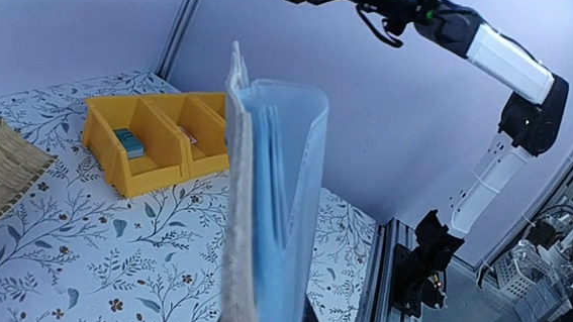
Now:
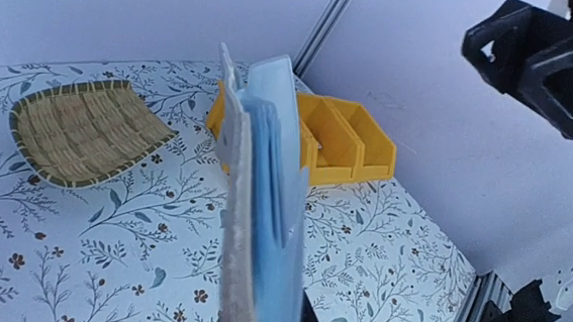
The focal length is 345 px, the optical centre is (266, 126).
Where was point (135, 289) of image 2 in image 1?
[55, 313]
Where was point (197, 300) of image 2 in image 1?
[114, 309]
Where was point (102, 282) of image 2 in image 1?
[23, 315]
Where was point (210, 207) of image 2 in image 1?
[103, 220]
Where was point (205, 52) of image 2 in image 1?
[70, 74]
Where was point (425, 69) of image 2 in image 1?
[283, 47]
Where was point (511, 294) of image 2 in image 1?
[418, 233]
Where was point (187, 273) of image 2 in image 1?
[97, 286]
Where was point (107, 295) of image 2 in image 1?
out of view
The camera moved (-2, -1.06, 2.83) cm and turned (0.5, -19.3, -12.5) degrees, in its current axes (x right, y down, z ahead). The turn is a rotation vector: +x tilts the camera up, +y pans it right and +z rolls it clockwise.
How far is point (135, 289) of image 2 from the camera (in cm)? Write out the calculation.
Match in image 1: (55, 313)
Lens distortion: too large to triangulate
Depth: about 30.9 cm
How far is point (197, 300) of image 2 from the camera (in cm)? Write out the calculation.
Match in image 1: (114, 309)
Lens distortion: too large to triangulate
Depth: about 33.3 cm
